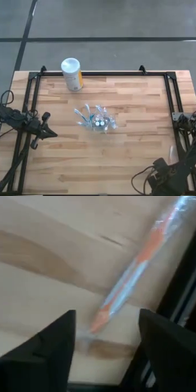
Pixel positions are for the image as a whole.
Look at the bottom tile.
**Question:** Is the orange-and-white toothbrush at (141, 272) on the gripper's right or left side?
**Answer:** Right, no doubt.

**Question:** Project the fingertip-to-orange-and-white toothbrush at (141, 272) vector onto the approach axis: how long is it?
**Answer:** 0.083 m ahead.

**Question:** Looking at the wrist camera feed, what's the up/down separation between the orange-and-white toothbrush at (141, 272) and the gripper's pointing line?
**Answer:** Move 0.005 m up.

